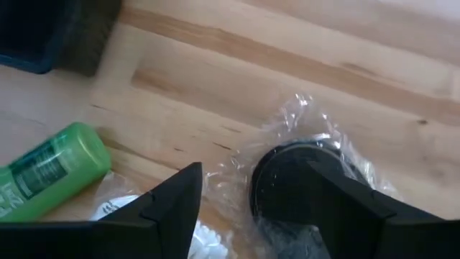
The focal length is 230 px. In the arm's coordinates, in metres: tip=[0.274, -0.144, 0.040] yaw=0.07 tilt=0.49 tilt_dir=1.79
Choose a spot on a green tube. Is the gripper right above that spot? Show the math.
Green tube: at (47, 176)
Where the gripper would land: (256, 166)
Error right in the image: about -0.123 m
Error up in the image: about -0.005 m
Image right, in the arm's axes = (cos(yaw), sin(yaw)) = (cos(0.07), sin(0.07)) = (0.998, 0.070)
Image up, in the arm's axes = (-sin(yaw), cos(yaw)) = (-0.070, 0.998)
Move = error right * image right + error up * image up = -0.123 * (0.998, 0.070) + (-0.005) * (-0.070, 0.998) = (-0.122, -0.014) m
New position = tip + move = (0.274, -0.144) + (-0.122, -0.014) = (0.152, -0.158) m
Length of the move = sqrt((-0.122)^2 + (-0.014)^2) = 0.123 m
Lined up (within 0.02 m)? 0.123 >= 0.02, so no
